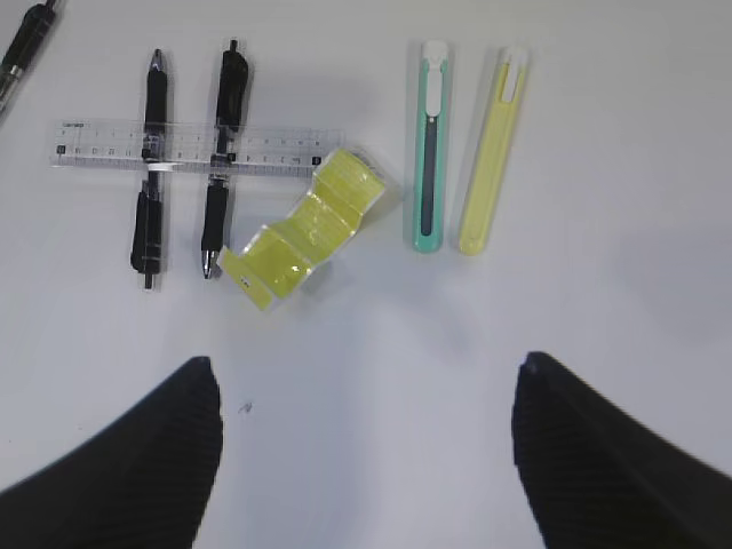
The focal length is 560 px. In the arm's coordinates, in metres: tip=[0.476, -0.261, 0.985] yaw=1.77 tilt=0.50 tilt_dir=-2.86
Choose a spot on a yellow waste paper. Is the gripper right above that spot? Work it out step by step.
Yellow waste paper: at (303, 229)
Where the gripper would land: (371, 321)
Error right in the picture ≈ -0.039 m
Error up in the picture ≈ 0.054 m
Picture right, in the arm's axes = (cos(yaw), sin(yaw)) = (cos(1.77), sin(1.77)) = (-0.198, 0.980)
Picture up, in the arm's axes = (-sin(yaw), cos(yaw)) = (-0.980, -0.198)
Move = error right · picture right + error up · picture up = -0.039 · (-0.198, 0.980) + 0.054 · (-0.980, -0.198) = (-0.045, -0.049) m
Target = tip + move = (0.476, -0.261) + (-0.045, -0.049) = (0.431, -0.310) m
Length of the move = √((-0.045)² + (-0.049)²) = 0.067 m
Lined up (within 0.02 m)? 0.067 ≥ 0.02, so no
